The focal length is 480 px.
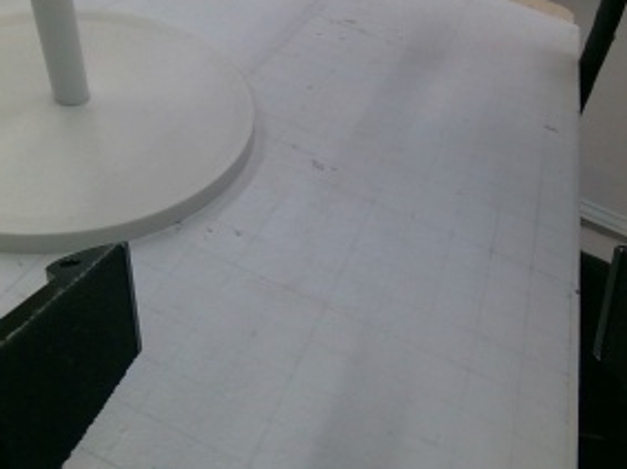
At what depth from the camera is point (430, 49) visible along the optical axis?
421 mm

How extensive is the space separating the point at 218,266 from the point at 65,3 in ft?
0.494

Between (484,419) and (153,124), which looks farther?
(153,124)

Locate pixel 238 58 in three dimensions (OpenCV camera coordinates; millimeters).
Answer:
(-56, -130, 357)

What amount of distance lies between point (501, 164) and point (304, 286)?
0.178 meters

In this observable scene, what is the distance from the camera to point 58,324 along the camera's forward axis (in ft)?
0.237

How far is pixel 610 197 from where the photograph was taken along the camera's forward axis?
1.230 metres

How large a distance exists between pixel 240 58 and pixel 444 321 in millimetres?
244

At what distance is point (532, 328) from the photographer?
9.42 inches

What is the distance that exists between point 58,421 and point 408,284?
0.632 ft

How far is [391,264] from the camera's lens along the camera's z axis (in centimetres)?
25.1

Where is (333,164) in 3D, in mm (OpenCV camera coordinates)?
(12, -43, 295)

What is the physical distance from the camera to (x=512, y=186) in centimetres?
31.2

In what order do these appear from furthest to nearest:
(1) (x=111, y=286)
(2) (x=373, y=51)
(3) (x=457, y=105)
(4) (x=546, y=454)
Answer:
(2) (x=373, y=51) → (3) (x=457, y=105) → (4) (x=546, y=454) → (1) (x=111, y=286)

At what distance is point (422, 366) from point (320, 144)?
154 mm

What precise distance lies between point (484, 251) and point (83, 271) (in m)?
0.231

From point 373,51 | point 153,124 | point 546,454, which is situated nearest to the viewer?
point 546,454

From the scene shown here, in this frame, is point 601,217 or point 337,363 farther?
point 601,217

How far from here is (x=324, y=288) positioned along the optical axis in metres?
0.234

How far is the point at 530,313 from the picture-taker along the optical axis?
0.805 ft

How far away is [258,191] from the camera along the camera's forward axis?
26.9 cm

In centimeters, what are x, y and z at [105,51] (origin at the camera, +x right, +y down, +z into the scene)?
(-13.5, -11.9, 31.4)
